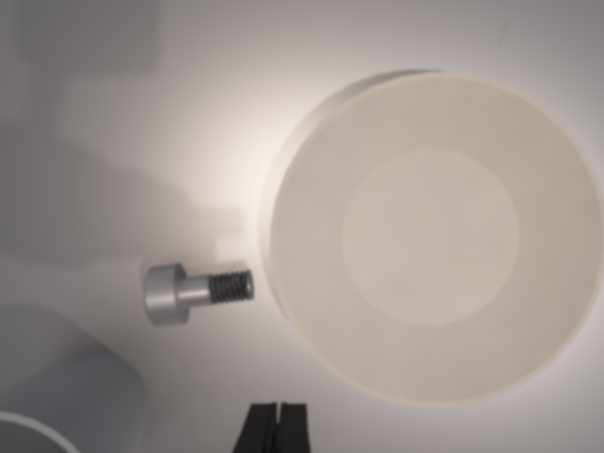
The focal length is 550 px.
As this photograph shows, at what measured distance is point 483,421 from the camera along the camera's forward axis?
30.1 centimetres

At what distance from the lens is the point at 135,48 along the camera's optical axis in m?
0.279

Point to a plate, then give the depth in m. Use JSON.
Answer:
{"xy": [439, 240], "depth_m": 0.285}

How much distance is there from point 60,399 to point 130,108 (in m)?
0.142

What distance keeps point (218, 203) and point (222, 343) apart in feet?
0.244

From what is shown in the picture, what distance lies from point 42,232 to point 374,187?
17.4cm

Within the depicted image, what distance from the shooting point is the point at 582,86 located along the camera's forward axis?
0.278 metres

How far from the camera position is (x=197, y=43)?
27.8cm

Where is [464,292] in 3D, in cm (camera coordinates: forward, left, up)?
(28.8, -8.5, -3.4)

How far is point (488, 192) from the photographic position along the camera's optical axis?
28.1cm

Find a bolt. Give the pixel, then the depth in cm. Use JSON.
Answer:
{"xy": [186, 293], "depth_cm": 27.1}

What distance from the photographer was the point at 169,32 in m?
0.278

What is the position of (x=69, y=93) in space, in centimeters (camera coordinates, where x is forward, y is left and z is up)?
(28.2, 11.9, 6.8)

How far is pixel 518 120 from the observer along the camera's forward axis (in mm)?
262

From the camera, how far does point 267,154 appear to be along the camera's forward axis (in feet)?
0.934
